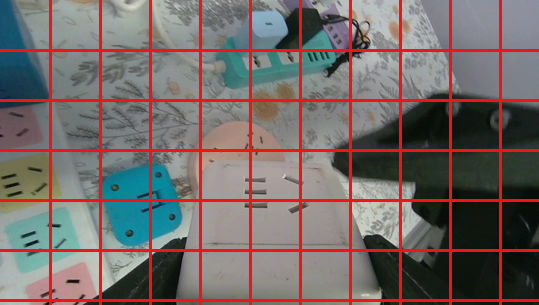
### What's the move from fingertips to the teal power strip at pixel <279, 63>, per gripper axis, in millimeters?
5 mm right; 28 mm up; 266 mm forward

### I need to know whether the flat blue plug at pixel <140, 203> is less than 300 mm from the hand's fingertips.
Yes

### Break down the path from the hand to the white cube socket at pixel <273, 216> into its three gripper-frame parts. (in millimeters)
1 mm left; 15 mm up; 1 mm forward

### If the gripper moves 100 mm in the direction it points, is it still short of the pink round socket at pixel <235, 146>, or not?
Yes

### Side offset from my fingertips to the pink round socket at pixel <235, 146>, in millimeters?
40 mm left

